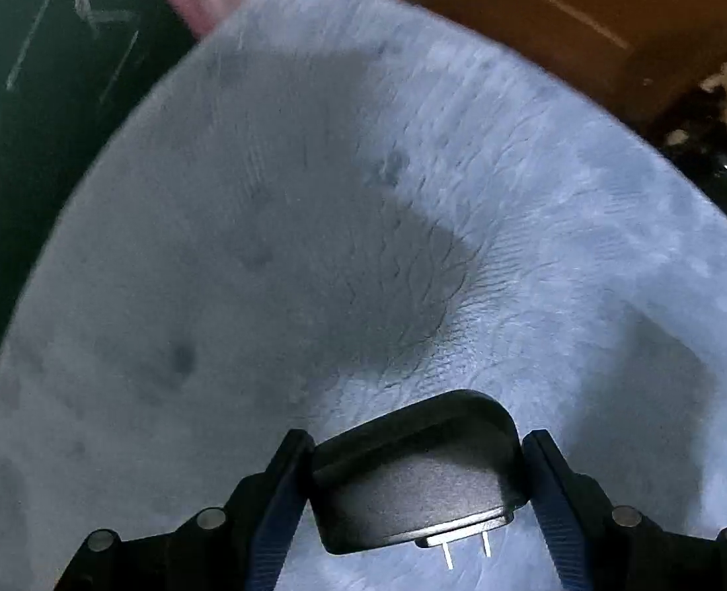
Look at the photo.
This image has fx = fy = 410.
(1) Compute the depth of the black charger in camera coordinates. Give it in cm.
Solution: Roughly 9.0 cm from the viewpoint.
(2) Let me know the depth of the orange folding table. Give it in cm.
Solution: I don't see any orange folding table in this image.
(3) How far does point column 427, row 16 sit from point column 279, row 26? Give it in cm.
Solution: roughly 9.6 cm
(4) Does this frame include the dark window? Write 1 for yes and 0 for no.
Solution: 0
